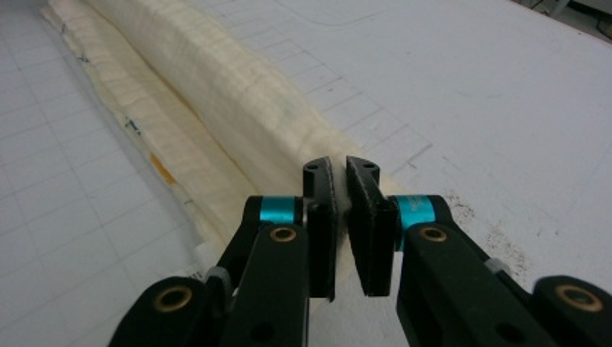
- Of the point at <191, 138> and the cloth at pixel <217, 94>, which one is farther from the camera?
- The point at <191, 138>.
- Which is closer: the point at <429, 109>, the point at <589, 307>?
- The point at <589, 307>.
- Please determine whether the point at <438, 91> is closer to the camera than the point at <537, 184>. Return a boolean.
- False
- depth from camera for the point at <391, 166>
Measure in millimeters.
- Approx. 173 millimeters.
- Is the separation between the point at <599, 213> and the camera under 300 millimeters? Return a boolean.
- True
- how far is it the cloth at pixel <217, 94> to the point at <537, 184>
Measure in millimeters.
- Approx. 179 millimeters.
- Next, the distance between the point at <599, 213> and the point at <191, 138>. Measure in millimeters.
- Approx. 220 millimeters.
